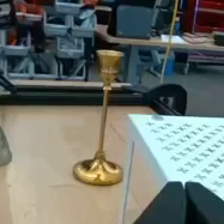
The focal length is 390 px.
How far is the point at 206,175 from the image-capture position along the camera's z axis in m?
0.231

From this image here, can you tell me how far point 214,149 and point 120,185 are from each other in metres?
0.235

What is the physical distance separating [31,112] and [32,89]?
9.0 cm

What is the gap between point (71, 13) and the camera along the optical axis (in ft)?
7.564

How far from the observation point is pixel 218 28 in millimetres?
4836

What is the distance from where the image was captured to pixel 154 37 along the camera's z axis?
254.4cm

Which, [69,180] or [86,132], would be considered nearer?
[69,180]

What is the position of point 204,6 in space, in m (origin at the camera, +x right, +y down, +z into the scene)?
(1.137, -1.291, 4.754)

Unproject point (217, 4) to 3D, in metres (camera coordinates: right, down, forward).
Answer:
(1.307, -1.330, 4.773)

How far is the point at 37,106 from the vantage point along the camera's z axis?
2.488 ft

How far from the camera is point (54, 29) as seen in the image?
231.2cm

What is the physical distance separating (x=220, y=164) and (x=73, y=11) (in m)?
2.159

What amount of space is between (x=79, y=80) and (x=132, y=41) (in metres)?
1.496

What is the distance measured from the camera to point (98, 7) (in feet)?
8.149

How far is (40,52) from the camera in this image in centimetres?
239.7

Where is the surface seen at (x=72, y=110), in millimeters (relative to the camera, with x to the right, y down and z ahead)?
(-74, -2, 755)

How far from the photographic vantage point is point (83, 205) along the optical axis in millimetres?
436

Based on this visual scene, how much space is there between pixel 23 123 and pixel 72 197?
9.54 inches

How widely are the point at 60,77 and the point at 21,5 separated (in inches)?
18.36
